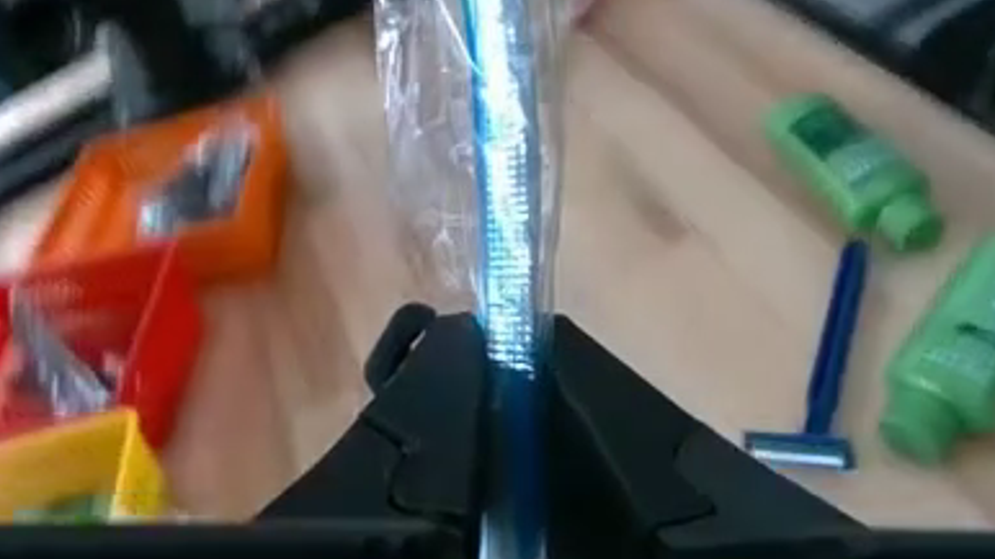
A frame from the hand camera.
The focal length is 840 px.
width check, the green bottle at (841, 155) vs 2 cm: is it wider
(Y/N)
Y
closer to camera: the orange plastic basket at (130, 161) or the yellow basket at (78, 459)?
yellow basket
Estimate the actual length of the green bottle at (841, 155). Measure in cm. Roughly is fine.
10
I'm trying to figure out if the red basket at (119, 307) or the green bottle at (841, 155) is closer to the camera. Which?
green bottle
